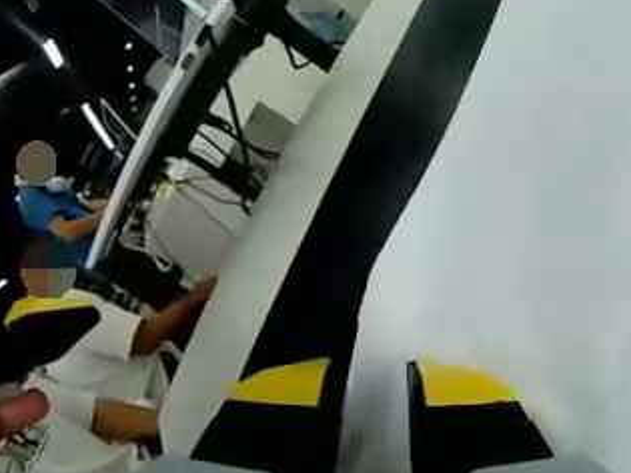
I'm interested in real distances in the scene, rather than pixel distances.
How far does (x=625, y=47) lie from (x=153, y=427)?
0.96 meters

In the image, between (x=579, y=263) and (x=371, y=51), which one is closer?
(x=579, y=263)

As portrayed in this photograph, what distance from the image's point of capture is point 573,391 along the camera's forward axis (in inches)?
3.02

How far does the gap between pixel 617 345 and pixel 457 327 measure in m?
0.05

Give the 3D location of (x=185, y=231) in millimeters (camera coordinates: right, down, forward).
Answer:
(-516, -11, 1628)

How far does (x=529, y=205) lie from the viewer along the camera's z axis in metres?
0.12

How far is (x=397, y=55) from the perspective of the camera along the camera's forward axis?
282 millimetres

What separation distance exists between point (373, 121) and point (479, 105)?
0.10 metres

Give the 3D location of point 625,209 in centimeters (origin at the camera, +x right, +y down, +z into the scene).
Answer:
(7.5, -0.4, 8.3)

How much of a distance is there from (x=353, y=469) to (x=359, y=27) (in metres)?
0.43

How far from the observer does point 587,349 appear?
0.08 metres

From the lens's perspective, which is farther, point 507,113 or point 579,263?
point 507,113

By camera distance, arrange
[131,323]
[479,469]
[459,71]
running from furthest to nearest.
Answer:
[131,323]
[459,71]
[479,469]

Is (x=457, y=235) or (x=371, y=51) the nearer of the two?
(x=457, y=235)

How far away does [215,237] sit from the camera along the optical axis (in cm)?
161.4

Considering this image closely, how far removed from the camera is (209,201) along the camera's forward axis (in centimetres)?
157.0

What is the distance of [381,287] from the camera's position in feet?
0.55

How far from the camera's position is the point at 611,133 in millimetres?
95

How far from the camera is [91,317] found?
15.9cm

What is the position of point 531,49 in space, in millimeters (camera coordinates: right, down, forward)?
(89, -76, 146)

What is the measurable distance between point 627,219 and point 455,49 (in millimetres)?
161

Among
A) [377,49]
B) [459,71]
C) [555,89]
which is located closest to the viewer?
[555,89]

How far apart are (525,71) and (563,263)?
90 mm
